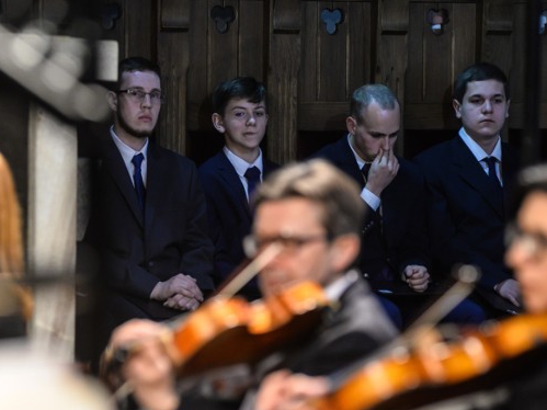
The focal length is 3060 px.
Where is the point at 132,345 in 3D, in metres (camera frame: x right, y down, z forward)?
(-0.31, 0.31, 6.81)

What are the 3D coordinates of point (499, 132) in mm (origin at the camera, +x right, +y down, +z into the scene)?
(947, -306, 12837)

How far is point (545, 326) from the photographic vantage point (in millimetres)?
5960

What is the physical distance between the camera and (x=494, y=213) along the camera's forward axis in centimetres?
1236

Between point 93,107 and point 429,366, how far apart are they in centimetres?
128

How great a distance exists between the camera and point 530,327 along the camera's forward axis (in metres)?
5.94

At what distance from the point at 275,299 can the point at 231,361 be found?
208mm

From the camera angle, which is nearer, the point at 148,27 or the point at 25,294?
the point at 25,294

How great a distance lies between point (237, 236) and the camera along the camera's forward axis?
40.7ft

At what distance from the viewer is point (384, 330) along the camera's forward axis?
684cm

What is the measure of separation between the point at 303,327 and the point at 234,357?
20cm

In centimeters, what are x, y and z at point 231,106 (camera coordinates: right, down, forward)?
(-17, -40, 1237)

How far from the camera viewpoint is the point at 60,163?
8.76 metres

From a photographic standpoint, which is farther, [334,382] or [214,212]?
[214,212]

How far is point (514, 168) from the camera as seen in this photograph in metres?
12.6

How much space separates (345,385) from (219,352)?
751 millimetres

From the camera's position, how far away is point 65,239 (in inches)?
326

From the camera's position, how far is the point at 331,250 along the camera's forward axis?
7.13m

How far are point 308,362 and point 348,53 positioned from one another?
662 centimetres

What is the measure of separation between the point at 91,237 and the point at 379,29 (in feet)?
21.1

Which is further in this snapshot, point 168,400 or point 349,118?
point 349,118
